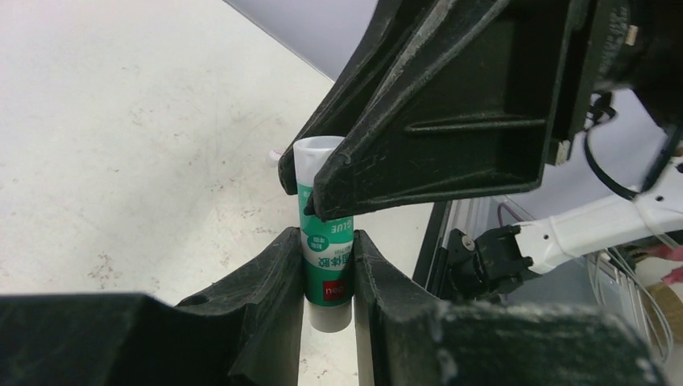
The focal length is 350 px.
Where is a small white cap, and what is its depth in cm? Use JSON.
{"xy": [330, 318], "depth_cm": 13.4}
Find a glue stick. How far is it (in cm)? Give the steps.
Position in the image: (325, 236)
Opposite edges: (300, 236), (352, 232)
Size in pixels = √((352 - 300)² + (236 - 232)²) = 52 px
Actual size ≈ 1.8 cm
Distance from the camera = focal length × actual size / size in pixels = 350 × 1.8 / 52 = 12.1 cm
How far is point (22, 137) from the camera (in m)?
0.391
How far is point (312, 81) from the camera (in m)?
0.677
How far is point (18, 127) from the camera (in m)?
0.394
